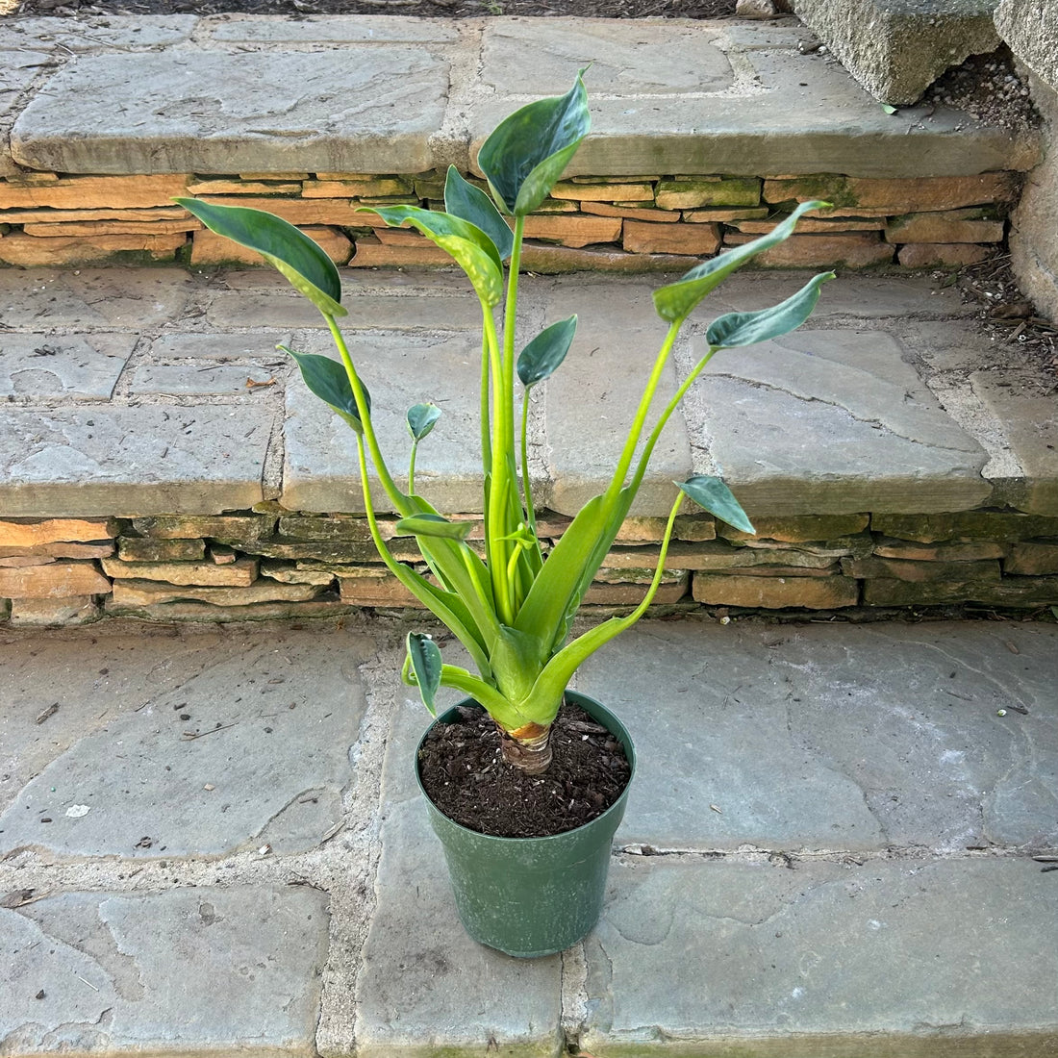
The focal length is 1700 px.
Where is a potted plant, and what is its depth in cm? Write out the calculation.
Pixel: (514, 560)
Opposite edges: (500, 128), (539, 953)
Apparent span = sqrt((539 - 500)^2 + (953 - 128)^2) = 826 px
Real span ≈ 55.1 cm
Distance from the camera = focal length * real span / apparent span = 1700 * 55.1 / 826 = 113.4 cm
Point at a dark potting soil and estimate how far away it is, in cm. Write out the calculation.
Pixel: (515, 792)
Opposite edges: (419, 772), (628, 776)
Apparent span = sqrt((628 - 419)^2 + (776 - 772)^2) = 209 px
Real span ≈ 15.0 cm
Distance from the camera = focal length * real span / apparent span = 1700 * 15.0 / 209 = 122.0 cm
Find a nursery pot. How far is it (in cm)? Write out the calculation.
Pixel: (531, 869)
Opposite edges: (489, 944), (614, 717)
Apparent span = sqrt((614 - 489)^2 + (944 - 717)^2) = 259 px
Real span ≈ 18.4 cm
Distance from the camera = focal length * real span / apparent span = 1700 * 18.4 / 259 = 120.8 cm
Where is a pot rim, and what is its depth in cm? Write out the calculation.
Pixel: (543, 837)
Opposite edges: (415, 778), (635, 771)
Apparent span = sqrt((635 - 415)^2 + (778 - 771)^2) = 220 px
Real span ≈ 15.9 cm
Distance from the camera = focal length * real span / apparent span = 1700 * 15.9 / 220 = 122.9 cm
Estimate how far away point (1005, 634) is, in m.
1.538
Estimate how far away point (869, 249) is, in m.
1.759
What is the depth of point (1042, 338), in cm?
162.5
